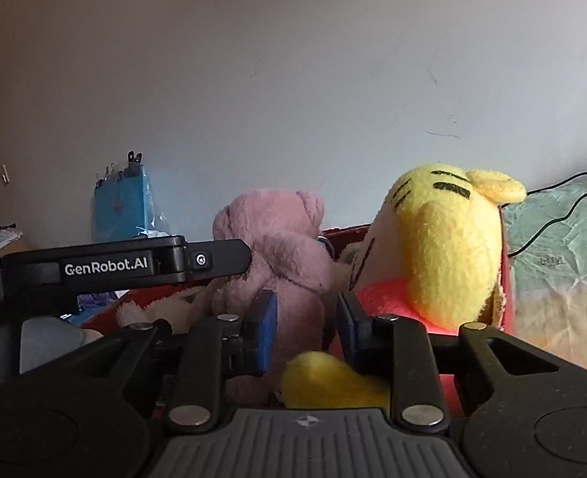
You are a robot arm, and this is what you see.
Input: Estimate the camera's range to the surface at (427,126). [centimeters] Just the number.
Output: 62.2
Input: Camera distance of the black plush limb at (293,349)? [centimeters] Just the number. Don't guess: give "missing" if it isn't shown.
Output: missing
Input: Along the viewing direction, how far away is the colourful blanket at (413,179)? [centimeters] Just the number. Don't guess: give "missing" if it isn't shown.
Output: missing
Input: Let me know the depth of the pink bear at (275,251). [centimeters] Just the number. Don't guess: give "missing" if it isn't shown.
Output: 20.1
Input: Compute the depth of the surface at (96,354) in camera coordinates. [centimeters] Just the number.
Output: 7.8
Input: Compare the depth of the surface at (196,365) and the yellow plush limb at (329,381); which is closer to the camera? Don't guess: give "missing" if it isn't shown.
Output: surface at (196,365)
